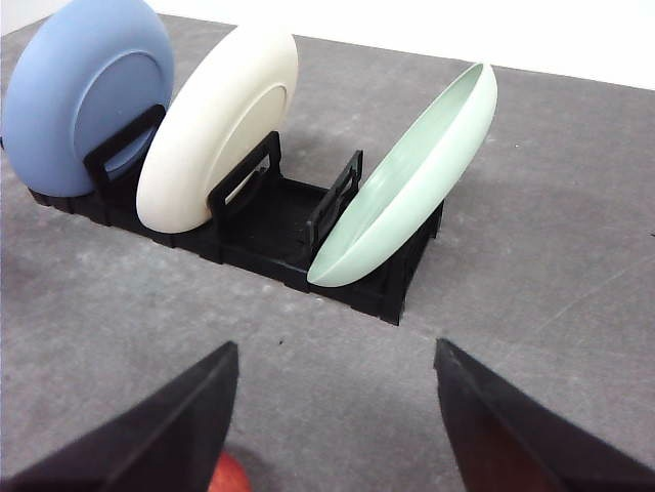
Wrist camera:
the surface at (528, 217) camera distance - 44.5 centimeters
the surface at (375, 444) observed depth - 30.3 centimeters
nearest to cam (the surface at (39, 424)|the surface at (191, 265)) - The surface at (39, 424)
camera range to the surface at (2, 257) - 43.0 centimeters
depth to the surface at (415, 352) - 34.8 centimeters
the surface at (30, 336) depth estimate - 36.8 centimeters
